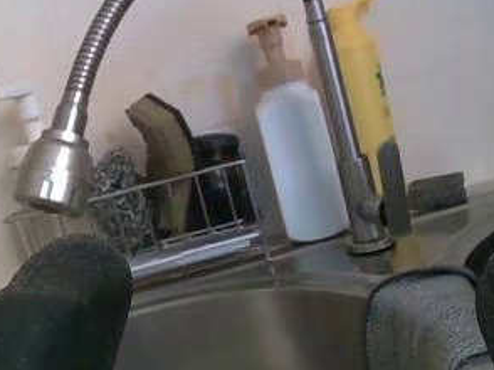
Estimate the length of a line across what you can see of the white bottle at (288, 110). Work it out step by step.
Real size ~ 19.1 cm
Opposite edges: (265, 18), (321, 238)
Size in the image = sqrt((321 - 265)**2 + (238 - 18)**2) = 227 px
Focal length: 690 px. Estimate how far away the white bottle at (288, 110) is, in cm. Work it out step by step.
Distance = focal length * real size / size in the image = 690 * 19.1 / 227 = 58.1 cm
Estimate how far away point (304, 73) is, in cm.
59.6
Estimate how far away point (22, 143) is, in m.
0.609
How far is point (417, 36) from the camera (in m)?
0.630
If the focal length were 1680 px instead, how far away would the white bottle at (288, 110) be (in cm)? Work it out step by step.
Distance = focal length * real size / size in the image = 1680 * 19.1 / 227 = 141.4 cm
